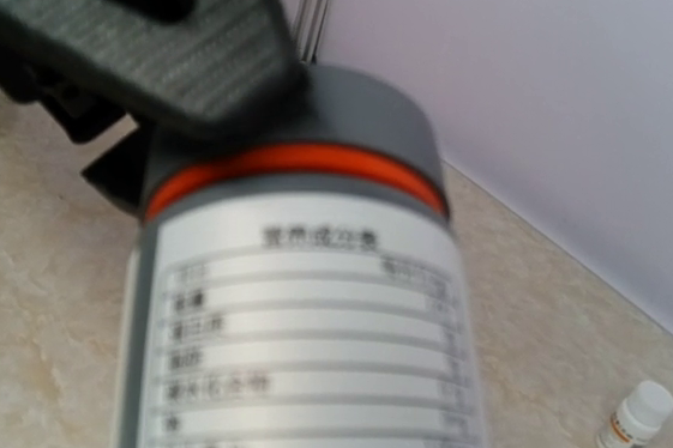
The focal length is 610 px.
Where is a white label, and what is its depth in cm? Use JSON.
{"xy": [307, 355], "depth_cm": 6.1}
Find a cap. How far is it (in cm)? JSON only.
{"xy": [649, 403], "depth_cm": 36.5}
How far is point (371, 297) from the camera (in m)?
0.066
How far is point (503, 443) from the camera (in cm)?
38.7
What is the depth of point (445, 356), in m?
0.066
